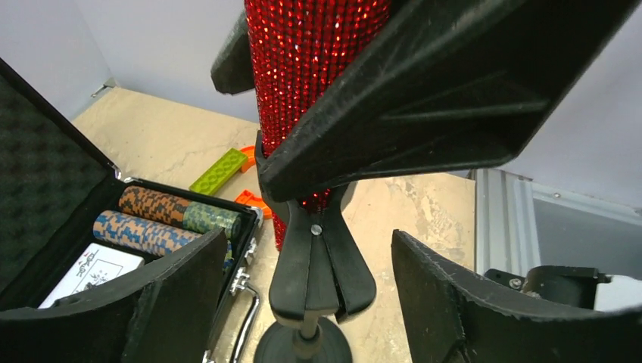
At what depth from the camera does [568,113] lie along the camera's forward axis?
1.472 feet

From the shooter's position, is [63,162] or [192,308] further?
[63,162]

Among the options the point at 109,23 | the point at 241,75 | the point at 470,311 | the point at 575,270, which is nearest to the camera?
the point at 470,311

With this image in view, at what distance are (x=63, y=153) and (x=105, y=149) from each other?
0.143 m

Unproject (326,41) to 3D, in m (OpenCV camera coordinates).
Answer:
(0.000, -0.033, 0.074)

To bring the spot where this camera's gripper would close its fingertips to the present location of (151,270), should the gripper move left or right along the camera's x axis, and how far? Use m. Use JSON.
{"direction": "left", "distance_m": 0.044}

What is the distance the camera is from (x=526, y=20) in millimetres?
62

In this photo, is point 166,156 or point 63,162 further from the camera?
point 166,156

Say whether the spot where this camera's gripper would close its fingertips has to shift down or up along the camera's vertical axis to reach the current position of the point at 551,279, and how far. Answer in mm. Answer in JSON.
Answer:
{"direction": "down", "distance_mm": 64}

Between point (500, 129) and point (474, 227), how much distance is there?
45.1 centimetres

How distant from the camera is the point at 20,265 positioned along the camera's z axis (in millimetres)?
359

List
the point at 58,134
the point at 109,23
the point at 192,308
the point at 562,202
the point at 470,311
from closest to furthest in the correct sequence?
the point at 470,311, the point at 192,308, the point at 58,134, the point at 562,202, the point at 109,23

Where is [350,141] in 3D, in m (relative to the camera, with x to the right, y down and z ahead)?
(0.006, -0.010, 0.073)

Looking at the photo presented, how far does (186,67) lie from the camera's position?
590 millimetres

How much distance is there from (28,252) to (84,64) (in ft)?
1.297

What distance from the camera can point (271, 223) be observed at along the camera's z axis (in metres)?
0.469

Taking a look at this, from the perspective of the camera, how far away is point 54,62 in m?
0.545

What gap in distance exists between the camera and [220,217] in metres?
0.416

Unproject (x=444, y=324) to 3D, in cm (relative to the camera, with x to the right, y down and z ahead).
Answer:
(3.2, 3.8, 8.7)

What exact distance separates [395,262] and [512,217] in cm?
44.2

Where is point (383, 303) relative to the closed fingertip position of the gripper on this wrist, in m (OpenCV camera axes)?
(0.081, 0.127, 0.262)

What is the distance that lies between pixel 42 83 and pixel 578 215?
90.5 cm

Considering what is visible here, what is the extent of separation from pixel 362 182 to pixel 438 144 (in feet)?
1.464

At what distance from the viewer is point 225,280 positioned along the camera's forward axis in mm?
377

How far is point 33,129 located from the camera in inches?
14.62

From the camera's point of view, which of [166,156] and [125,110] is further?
[125,110]

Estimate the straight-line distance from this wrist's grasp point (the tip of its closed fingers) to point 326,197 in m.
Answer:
0.035
